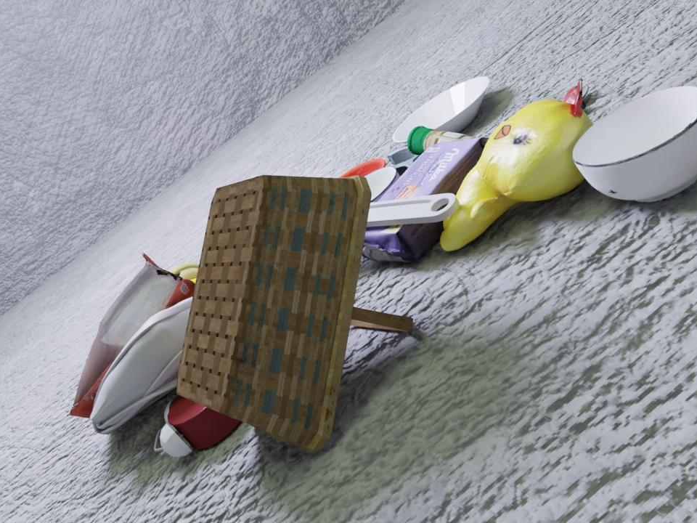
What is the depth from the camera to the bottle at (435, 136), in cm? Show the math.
Edge pixels: (411, 153), (463, 134)
True span across the line of sight ≈ 7.6 cm
Apparent span = √((463 - 411)² + (153 - 134)²) = 55 px
Focal length ≈ 670 px
Depth = focal length × true span / apparent span = 670 × 7.6 / 55 = 92.6 cm
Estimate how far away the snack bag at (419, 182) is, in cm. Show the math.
Edge pixels: (363, 255), (486, 139)
True span across the line of sight ≈ 20.5 cm
Apparent span = √((486 - 363)² + (255 - 139)²) = 169 px
Depth = focal length × true span / apparent span = 670 × 20.5 / 169 = 81.3 cm
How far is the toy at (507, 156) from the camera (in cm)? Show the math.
Edge pixels: (581, 82), (442, 248)
True span across the line of sight ≈ 22.4 cm
Apparent span = √((581 - 442)² + (248 - 82)²) = 217 px
Depth = focal length × true span / apparent span = 670 × 22.4 / 217 = 69.2 cm
